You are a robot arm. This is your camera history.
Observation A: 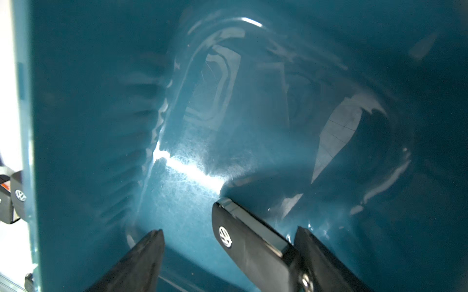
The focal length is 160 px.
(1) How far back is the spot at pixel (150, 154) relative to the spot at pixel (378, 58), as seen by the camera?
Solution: 5.3cm
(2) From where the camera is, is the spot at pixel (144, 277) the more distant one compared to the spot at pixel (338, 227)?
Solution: Nope
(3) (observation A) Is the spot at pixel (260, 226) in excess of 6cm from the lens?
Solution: Yep
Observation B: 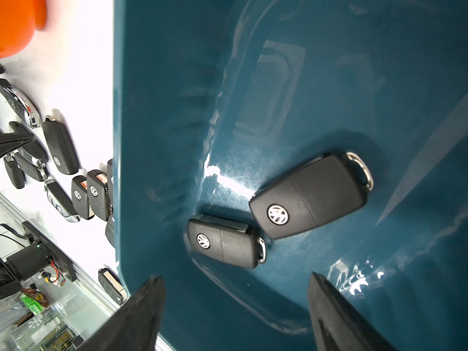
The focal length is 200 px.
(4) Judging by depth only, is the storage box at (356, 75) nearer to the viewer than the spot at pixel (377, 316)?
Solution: Yep
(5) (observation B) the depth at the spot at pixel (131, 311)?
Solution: 7.1cm
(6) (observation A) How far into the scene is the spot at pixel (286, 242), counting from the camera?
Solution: 8.5cm
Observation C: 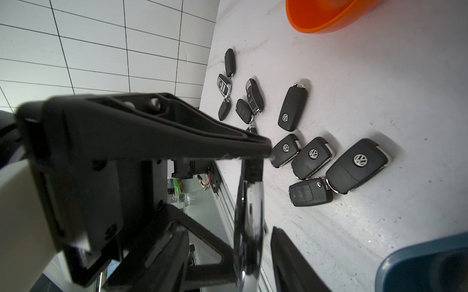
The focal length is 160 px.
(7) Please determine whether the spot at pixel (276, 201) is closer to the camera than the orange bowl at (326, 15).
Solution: Nope
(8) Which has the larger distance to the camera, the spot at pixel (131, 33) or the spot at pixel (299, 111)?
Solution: The spot at pixel (131, 33)
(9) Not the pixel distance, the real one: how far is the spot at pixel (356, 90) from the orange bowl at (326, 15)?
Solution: 9.4cm
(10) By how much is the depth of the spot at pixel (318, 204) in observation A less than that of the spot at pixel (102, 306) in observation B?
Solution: 34.5cm
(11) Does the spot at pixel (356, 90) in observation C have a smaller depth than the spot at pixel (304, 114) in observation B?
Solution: Nope
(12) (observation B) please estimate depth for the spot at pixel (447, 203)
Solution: 9.3cm
